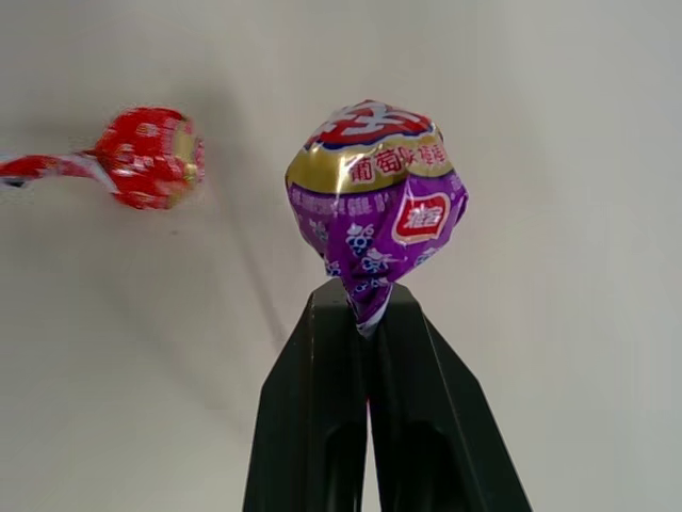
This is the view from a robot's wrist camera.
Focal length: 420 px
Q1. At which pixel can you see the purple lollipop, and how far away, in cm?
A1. column 376, row 204, 6.7 centimetres

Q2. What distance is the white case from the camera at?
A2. not in this picture

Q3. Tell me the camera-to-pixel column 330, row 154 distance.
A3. about 6.9 centimetres

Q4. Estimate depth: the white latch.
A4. not in this picture

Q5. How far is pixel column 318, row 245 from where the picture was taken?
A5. about 7.1 centimetres

